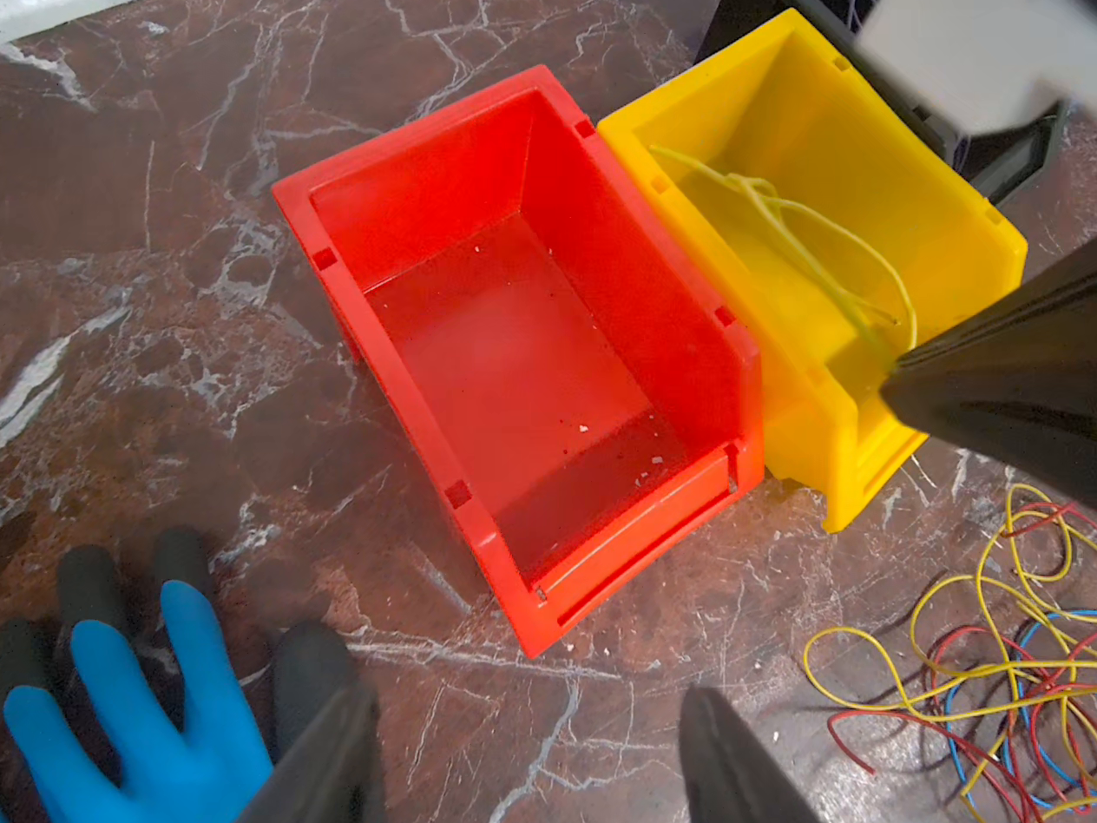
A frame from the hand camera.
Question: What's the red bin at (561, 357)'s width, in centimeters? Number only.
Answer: 11.7

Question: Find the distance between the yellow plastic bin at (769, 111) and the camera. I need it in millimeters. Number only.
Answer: 293

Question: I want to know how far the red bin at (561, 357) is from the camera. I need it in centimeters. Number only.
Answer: 28.2

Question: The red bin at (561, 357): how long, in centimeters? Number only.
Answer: 18.2

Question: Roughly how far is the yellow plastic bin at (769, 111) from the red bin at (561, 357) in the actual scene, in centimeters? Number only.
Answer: 15.7

